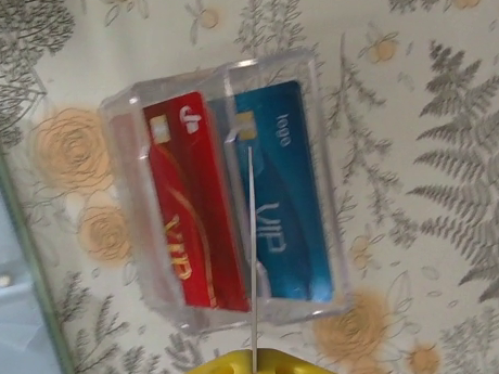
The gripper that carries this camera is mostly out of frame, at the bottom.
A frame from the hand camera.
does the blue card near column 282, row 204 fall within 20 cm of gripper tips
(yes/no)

yes

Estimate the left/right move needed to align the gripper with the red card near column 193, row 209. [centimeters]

left: 2.3 cm

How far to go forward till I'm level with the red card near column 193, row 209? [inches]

~3.5 in

